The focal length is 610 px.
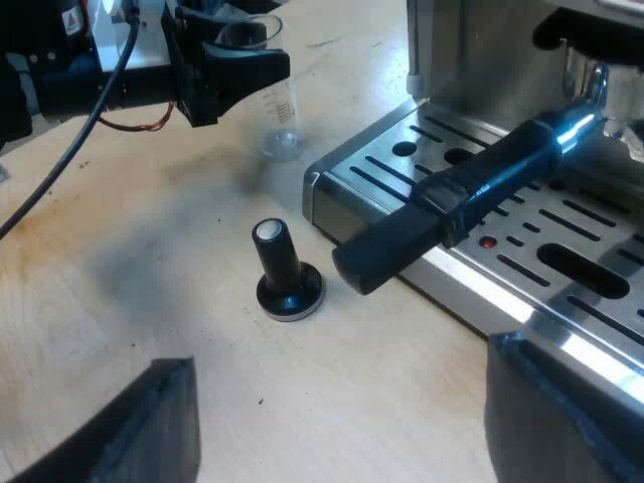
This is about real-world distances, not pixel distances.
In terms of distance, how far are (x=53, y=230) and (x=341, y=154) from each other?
0.283 metres

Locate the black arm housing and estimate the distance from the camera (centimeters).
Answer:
[41, 91], 42.3 centimeters

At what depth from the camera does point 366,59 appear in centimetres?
68.8

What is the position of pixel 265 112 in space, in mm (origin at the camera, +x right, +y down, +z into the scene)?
(-58, -124, 543)

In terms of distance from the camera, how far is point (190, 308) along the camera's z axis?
47.4 centimetres

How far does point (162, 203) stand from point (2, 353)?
183 mm

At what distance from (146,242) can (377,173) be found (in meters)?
0.217

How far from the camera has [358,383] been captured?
0.403 meters

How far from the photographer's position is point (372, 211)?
0.432 m

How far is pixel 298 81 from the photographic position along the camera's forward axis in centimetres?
68.3

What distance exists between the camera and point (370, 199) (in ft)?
1.437

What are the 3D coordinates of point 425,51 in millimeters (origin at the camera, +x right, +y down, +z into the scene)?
(70, -150, 460)

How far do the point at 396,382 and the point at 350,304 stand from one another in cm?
7.5

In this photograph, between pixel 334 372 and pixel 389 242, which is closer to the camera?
pixel 389 242

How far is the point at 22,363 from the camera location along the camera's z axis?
0.465 m

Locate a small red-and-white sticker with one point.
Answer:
[70, 17]

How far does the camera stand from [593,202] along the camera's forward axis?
0.404m

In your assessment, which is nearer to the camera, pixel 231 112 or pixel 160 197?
pixel 160 197

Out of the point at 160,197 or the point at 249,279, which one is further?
the point at 160,197
